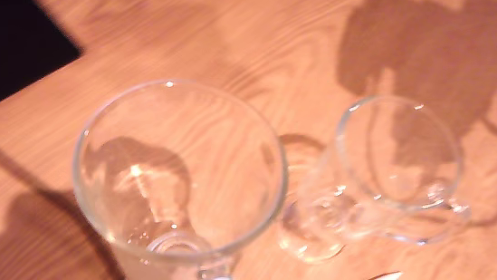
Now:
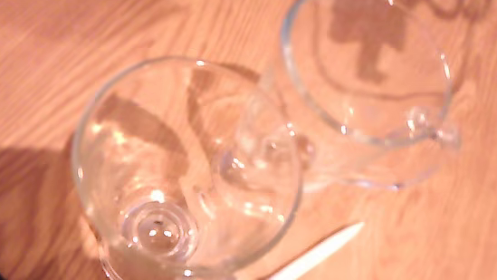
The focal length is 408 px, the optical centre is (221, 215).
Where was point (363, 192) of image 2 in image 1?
[404, 248]
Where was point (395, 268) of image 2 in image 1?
out of view
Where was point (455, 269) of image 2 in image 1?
out of view
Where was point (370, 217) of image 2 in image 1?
[409, 269]
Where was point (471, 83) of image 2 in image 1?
out of view
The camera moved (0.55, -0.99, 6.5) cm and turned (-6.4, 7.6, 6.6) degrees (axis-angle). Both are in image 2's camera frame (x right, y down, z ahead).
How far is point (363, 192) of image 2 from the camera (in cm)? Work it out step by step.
In image 1: (404, 248)
Lens distortion: small
With the camera's turn undone = (404, 248) rotated by (6.4, -7.6, -6.6) degrees = (342, 185)
Shift in x = 342 − 363 = -21 px
Pixels from centre = 342 − 221 = 121 px
Depth = (focal length × move right − pixels from centre × move ahead) ÷ shift = (408 × 0.55 − 121 × 6.5) ÷ (-21) = (224.4 − 786.5) ÷ (-21) = -562.1 ÷ (-21) = 26.8 cm
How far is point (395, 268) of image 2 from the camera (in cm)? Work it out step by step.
In image 1: out of view, so can't triangulate
Depth by eye ≈ 25.1 cm
